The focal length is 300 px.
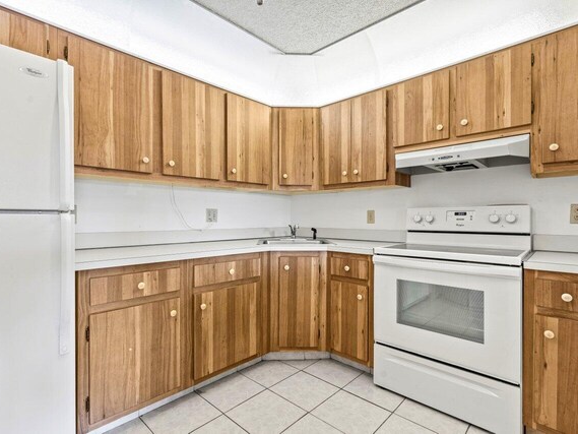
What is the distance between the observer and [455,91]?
2017 millimetres

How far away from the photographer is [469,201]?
2235 millimetres

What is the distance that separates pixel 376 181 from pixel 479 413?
1.60m

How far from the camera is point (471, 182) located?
223cm

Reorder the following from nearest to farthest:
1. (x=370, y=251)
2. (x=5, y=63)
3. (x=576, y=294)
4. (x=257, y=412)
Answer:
(x=5, y=63), (x=576, y=294), (x=257, y=412), (x=370, y=251)

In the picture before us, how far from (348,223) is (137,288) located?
1921mm

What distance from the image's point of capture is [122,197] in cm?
215

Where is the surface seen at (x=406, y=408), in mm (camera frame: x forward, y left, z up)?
(1878, -727, -1179)

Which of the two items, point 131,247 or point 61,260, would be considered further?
point 131,247

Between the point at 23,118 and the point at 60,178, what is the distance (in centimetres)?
25

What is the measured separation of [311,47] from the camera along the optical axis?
105 inches

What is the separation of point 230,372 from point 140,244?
116cm

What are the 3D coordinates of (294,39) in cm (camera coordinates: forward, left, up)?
(253, -4, 149)

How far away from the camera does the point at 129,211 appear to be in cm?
218

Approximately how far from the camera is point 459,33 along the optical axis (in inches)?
84.5

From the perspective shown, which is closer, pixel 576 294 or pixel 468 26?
pixel 576 294

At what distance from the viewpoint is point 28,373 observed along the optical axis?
1.18 metres

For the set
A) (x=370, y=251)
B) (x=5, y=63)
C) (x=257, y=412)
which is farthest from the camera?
(x=370, y=251)

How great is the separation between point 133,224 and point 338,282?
5.26 feet

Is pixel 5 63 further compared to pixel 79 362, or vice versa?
pixel 79 362

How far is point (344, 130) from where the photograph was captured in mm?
2578

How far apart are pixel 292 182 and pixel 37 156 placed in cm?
187

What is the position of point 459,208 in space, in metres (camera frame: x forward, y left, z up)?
(2.21, -1.24, 0.06)
